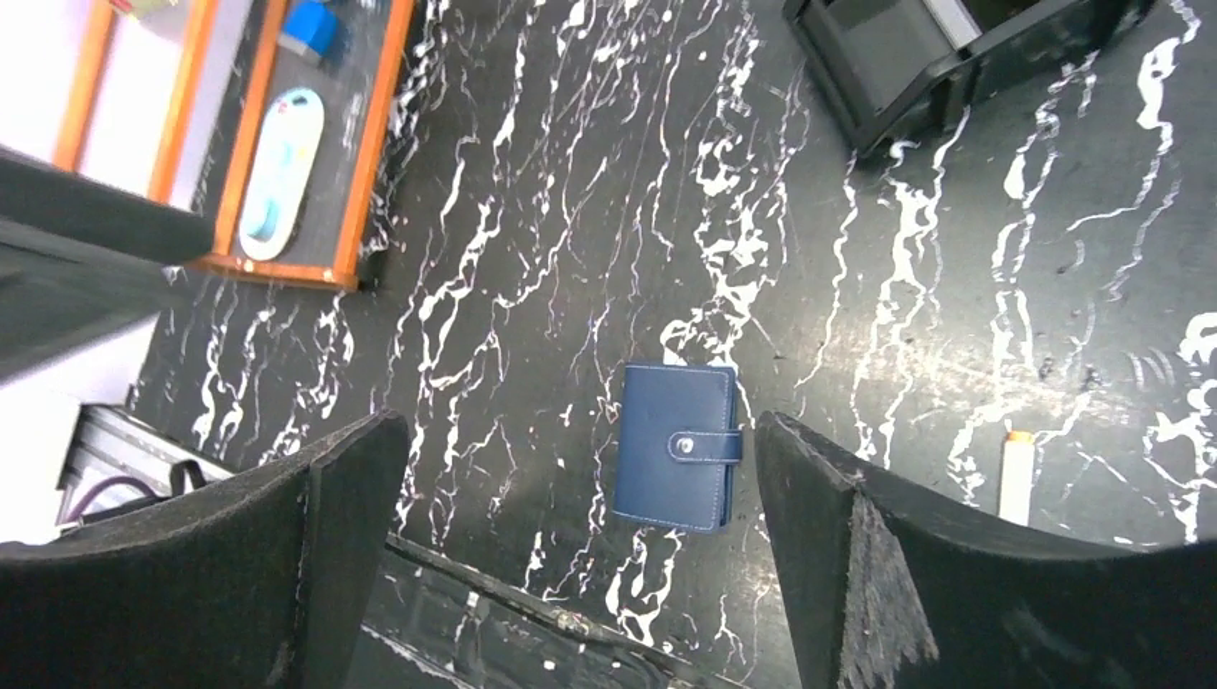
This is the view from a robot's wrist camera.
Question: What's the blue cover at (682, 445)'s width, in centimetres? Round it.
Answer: 8 cm

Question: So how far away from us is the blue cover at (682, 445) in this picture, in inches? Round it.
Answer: 16 in

